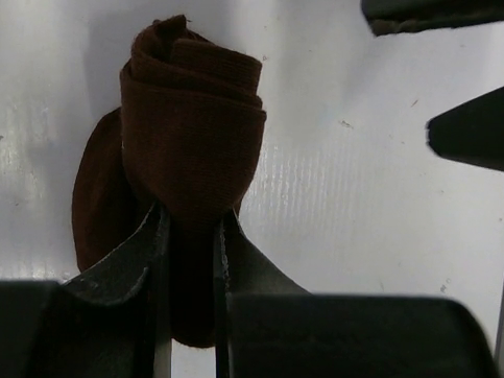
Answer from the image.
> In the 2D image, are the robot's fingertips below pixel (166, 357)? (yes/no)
no
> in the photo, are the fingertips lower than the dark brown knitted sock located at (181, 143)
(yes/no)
yes
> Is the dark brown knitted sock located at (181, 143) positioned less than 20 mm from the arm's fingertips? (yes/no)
no
